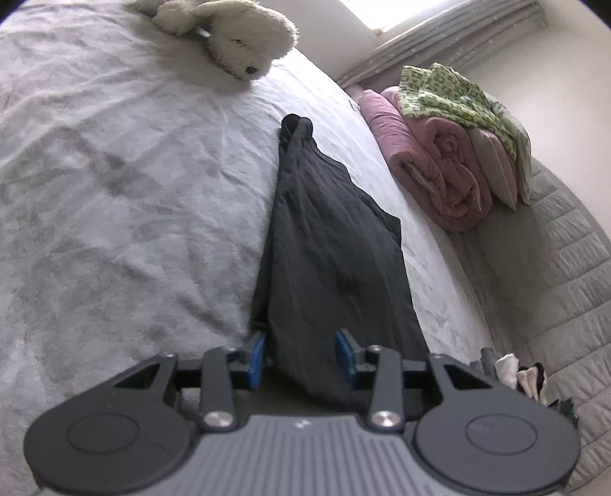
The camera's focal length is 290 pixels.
[request] Next: the green patterned cloth at (450, 95) or the pale grey bed at (114, 190), which is closer to the camera?
[reply] the pale grey bed
[request] Judging by depth only, is the rolled pink blanket at (431, 164) nearer to the viewer than the white plush toy at (236, 42)?
[reply] nope
[request] Work out how far point (401, 48) is from the camera's viewpoint. Answer in centimetres. Roughly is fine.
[reply] 161 centimeters
[request] Please tell me the depth of the dark grey garment at (324, 244) as seen from the camera. Answer in centimetres. Roughly is fine.
[reply] 24 centimeters
[request] Now determine: point (209, 64) or point (201, 87), which is farther from the camera?
[reply] point (209, 64)
[request] What's the 3D distance the white plush toy at (236, 42) to the pale grey bed at (114, 190)? Answer in centimetres. Roughly is fine.
[reply] 33 centimeters
[request] Is point (476, 326) or point (451, 336) the nearer one?
[reply] point (451, 336)
